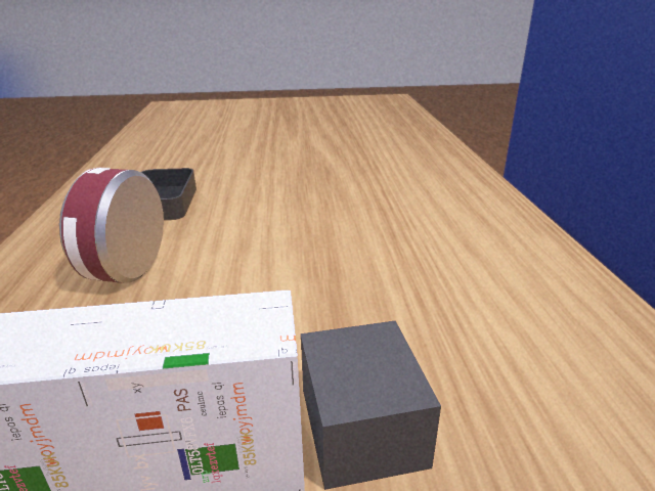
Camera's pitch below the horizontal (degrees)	29
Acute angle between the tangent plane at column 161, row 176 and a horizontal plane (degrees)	90
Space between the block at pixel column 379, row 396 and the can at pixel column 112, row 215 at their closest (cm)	16.1
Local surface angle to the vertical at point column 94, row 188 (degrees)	64
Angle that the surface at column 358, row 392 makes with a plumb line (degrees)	90
